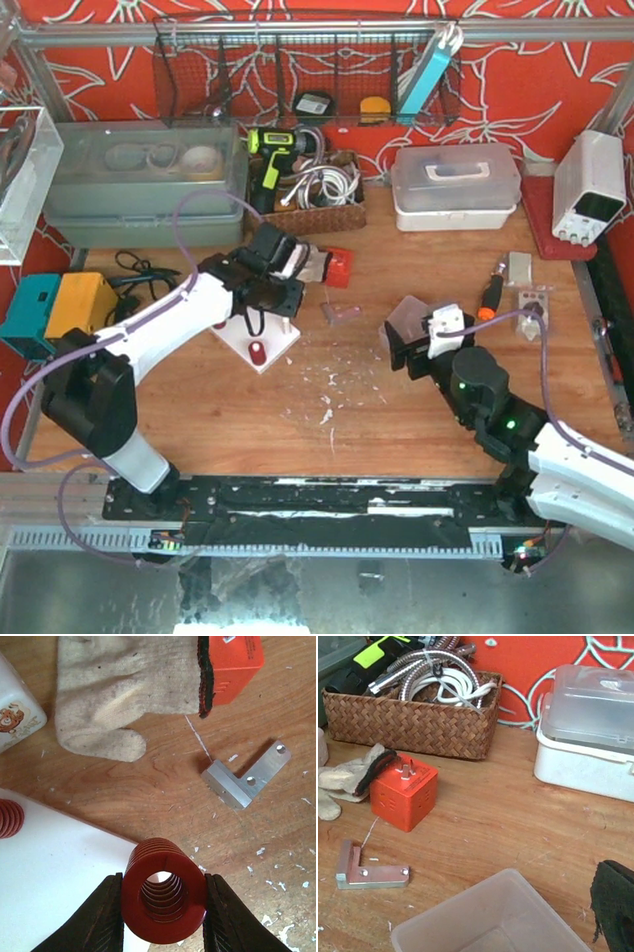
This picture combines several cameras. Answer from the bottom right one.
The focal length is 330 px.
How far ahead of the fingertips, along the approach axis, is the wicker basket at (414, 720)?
38.0 centimeters
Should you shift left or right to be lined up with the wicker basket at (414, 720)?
left
